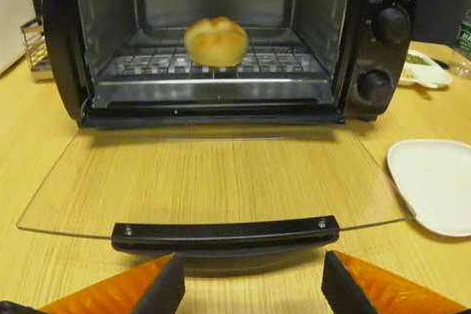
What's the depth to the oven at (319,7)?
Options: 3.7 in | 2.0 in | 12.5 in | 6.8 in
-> 12.5 in
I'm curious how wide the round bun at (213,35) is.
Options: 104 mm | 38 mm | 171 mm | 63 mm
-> 63 mm
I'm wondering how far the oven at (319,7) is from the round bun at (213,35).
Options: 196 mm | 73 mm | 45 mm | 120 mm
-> 120 mm
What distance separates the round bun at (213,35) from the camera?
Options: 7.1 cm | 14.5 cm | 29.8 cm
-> 29.8 cm
